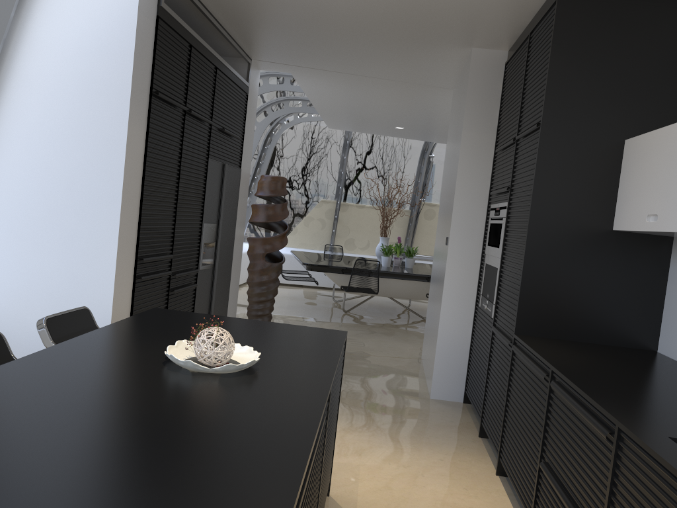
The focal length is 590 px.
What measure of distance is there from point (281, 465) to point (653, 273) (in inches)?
112

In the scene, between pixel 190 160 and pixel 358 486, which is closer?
pixel 358 486

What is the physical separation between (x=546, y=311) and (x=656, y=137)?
43.3 inches

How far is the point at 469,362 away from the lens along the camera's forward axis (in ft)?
15.8

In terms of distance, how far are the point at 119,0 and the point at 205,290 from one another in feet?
8.37

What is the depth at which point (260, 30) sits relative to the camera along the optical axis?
4.89 metres

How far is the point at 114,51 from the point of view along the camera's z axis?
344 centimetres

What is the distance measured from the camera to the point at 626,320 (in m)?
3.38

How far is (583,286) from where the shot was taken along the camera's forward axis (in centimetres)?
339

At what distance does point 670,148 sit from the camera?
278cm

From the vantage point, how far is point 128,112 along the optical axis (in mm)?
3451

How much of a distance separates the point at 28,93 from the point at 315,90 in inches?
156

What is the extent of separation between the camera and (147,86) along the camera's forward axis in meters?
3.65

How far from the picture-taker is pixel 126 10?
135 inches

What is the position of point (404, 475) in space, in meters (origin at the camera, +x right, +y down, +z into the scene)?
(0.38, 1.26, 3.35)

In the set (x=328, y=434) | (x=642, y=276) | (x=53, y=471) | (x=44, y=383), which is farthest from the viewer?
(x=642, y=276)

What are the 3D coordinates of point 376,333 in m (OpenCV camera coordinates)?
(0.49, 1.02, 7.52)

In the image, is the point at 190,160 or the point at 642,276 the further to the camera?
the point at 190,160

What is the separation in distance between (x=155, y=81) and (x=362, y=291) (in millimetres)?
4698

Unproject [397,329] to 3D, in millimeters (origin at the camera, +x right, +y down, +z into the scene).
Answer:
(804, 1028, 7964)

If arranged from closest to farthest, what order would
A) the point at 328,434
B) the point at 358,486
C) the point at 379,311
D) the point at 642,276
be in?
the point at 328,434 → the point at 358,486 → the point at 642,276 → the point at 379,311

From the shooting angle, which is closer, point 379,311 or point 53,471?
point 53,471

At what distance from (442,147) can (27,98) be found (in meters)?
8.82
